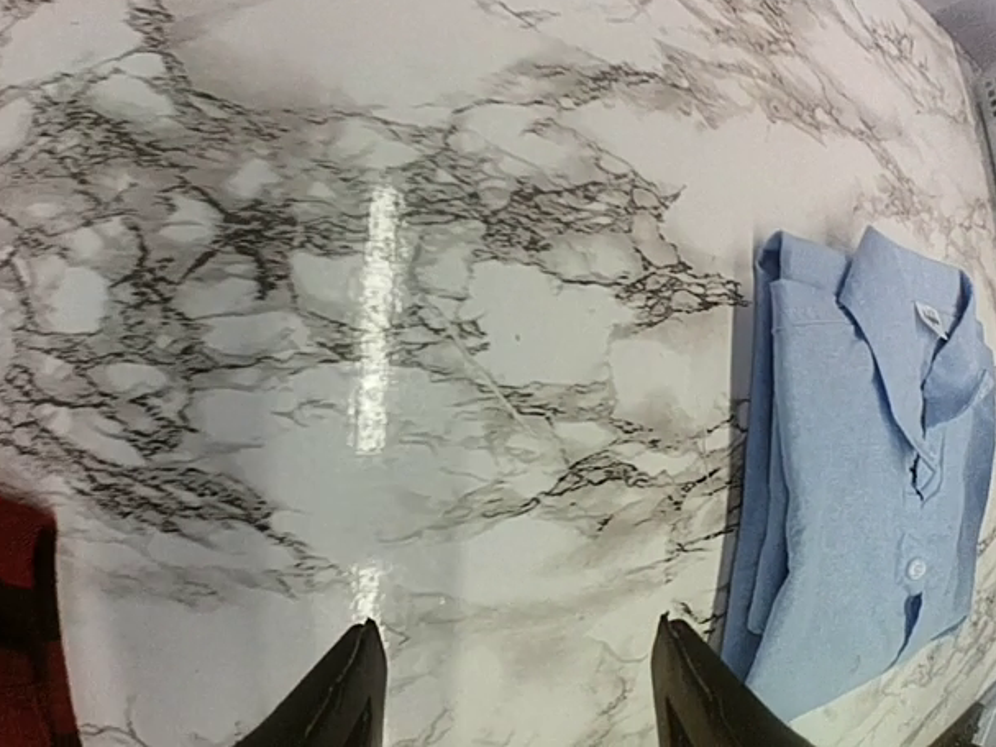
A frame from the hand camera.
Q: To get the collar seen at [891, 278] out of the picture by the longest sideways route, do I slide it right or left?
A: left
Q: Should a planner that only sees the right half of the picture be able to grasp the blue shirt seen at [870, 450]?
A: yes
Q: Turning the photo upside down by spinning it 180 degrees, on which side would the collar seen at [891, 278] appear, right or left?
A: left
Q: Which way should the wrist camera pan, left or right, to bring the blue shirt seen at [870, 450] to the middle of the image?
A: right
